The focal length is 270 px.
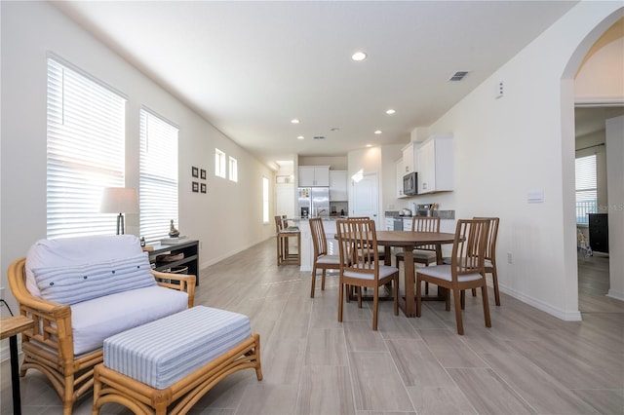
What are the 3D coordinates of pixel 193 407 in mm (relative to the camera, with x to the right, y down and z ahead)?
(-631, 1068, 1415)

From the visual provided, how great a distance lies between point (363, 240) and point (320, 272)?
7.41 feet

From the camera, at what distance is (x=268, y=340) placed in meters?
2.13

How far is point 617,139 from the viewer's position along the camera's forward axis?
302cm

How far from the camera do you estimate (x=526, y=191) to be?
2885mm

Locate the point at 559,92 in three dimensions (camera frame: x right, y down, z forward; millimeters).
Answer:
(2308, -1079, 2480)

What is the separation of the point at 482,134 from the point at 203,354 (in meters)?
4.15

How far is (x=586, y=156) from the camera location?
5.97 meters

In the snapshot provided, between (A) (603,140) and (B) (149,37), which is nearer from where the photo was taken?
(B) (149,37)

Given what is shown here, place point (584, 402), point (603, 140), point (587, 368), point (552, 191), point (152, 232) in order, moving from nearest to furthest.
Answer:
1. point (584, 402)
2. point (587, 368)
3. point (552, 191)
4. point (152, 232)
5. point (603, 140)

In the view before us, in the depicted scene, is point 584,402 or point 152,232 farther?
point 152,232

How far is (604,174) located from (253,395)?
25.4 ft

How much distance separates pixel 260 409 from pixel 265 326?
1017mm

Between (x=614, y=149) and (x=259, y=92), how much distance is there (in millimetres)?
4399

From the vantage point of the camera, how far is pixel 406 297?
2.60m

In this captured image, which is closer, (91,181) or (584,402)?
(584,402)

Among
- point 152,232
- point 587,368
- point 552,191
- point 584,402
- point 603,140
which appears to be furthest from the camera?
point 603,140

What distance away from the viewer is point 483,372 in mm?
1660

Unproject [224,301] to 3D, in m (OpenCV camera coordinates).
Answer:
(-1.00, 1.08, 3.05)

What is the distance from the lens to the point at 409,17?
2.37 metres

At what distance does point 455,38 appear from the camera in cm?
269

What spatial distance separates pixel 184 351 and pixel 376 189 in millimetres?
6511

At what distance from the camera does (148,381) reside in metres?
1.18
